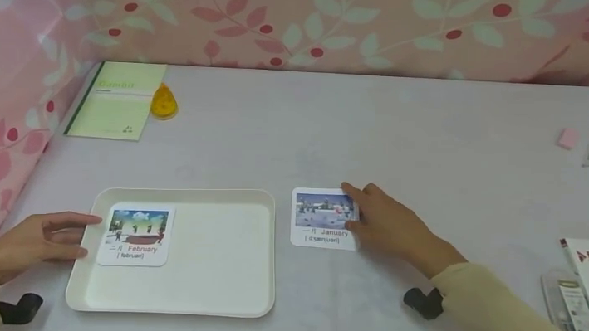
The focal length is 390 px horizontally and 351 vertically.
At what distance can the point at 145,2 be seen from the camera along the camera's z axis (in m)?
0.621

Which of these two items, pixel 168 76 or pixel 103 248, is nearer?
pixel 103 248

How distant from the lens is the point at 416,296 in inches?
20.28

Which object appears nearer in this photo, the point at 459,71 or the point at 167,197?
the point at 167,197

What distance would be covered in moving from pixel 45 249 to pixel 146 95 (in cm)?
35.1

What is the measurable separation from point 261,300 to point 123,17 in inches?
22.56

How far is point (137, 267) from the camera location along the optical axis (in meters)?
0.551

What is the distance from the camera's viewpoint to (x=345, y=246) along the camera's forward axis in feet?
1.925

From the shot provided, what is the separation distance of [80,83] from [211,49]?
28.6 centimetres

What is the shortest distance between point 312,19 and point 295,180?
1.019 ft

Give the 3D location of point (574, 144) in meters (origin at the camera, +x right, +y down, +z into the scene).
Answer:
(0.444, -0.041, 0.685)

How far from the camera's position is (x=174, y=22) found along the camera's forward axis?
65.9cm

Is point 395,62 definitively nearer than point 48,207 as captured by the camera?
No

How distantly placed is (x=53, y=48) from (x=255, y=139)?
1.166 feet

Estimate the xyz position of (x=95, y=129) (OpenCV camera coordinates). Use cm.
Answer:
(-36.2, -7.0, 66.6)

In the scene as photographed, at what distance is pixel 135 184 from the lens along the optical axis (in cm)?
61.7

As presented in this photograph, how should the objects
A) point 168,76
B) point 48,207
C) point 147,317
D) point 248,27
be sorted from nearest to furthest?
1. point 147,317
2. point 48,207
3. point 248,27
4. point 168,76

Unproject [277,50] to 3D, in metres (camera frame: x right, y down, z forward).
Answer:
(-0.032, -0.245, 0.727)

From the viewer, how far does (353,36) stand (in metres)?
0.687

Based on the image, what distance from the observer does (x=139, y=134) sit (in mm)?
665

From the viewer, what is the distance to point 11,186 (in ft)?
1.827

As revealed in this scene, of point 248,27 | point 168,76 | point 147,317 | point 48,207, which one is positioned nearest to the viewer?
point 147,317

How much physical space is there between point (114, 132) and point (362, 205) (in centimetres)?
44.4
